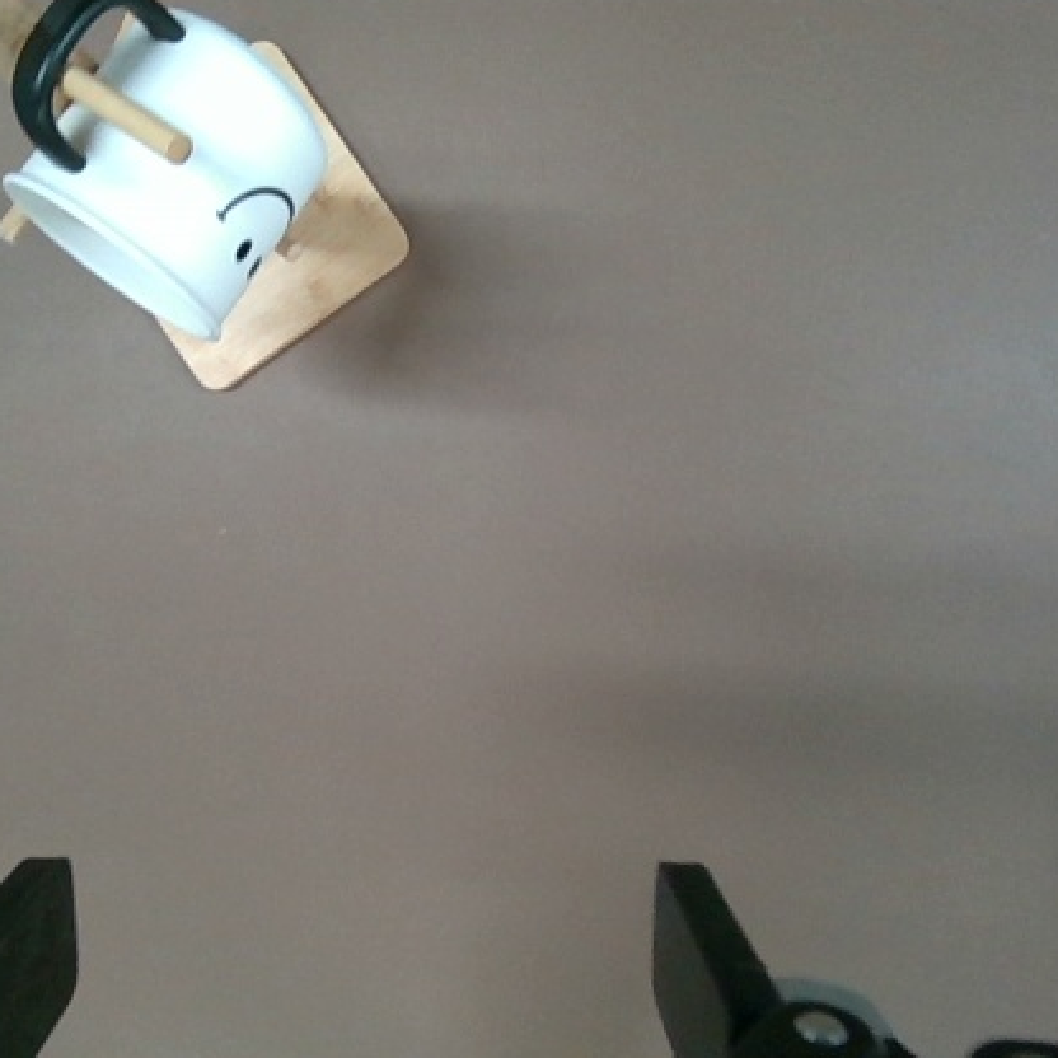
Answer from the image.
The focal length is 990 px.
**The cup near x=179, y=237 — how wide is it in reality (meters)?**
0.106 m.

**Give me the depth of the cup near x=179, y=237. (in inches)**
13.5 in.

